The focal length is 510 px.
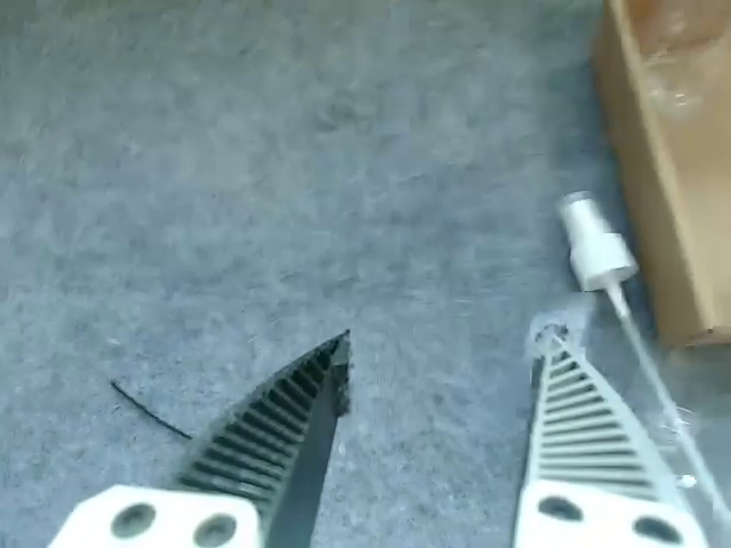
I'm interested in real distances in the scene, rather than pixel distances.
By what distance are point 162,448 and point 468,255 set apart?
0.172 meters

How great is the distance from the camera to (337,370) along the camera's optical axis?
0.397ft

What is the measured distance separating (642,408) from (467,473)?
0.078m

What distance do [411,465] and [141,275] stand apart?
0.549ft

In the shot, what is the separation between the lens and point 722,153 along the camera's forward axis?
0.236 metres

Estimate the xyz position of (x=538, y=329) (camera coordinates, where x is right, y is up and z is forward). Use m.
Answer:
(0.078, -0.025, 0.232)

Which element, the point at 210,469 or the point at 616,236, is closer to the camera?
the point at 210,469

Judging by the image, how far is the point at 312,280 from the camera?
0.838ft

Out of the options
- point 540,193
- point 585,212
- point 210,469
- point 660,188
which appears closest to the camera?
point 210,469

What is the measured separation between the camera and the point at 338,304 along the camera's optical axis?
0.250 m

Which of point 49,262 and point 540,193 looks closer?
point 540,193

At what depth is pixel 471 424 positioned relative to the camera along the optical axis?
226mm

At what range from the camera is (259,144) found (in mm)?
280

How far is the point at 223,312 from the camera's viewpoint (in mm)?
259

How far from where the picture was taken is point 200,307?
0.262m

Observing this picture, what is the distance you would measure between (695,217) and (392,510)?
0.612 feet

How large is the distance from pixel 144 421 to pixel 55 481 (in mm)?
52

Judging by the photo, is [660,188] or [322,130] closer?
[660,188]

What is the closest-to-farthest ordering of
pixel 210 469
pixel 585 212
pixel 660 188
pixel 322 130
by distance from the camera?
pixel 210 469 < pixel 660 188 < pixel 585 212 < pixel 322 130

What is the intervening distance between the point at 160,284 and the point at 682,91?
27.4cm

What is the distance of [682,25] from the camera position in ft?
0.800

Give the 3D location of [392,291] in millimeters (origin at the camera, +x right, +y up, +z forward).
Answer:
(13, -9, 247)

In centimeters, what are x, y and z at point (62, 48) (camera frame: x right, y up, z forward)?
(-18.9, 14.0, 32.1)
